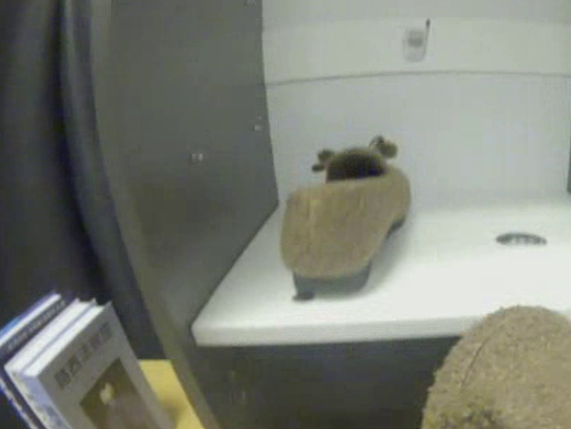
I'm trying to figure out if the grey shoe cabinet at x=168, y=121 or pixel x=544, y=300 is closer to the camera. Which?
pixel x=544, y=300
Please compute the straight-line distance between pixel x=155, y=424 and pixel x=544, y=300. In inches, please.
21.1 in
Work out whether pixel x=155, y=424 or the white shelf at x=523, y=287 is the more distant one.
pixel x=155, y=424
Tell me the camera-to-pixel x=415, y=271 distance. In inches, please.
12.8 in
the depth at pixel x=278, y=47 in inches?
19.8 in
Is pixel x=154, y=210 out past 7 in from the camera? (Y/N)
Y
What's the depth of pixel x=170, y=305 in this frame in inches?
10.6 in
